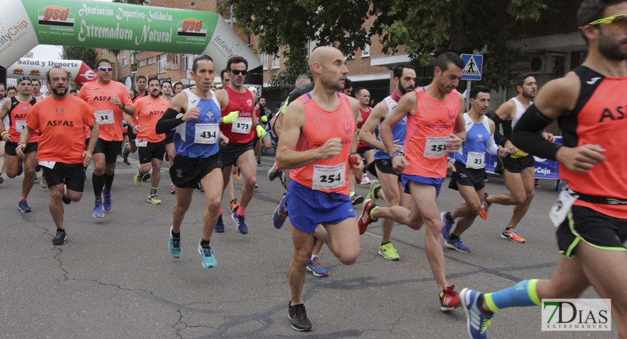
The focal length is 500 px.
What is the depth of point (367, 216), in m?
4.996
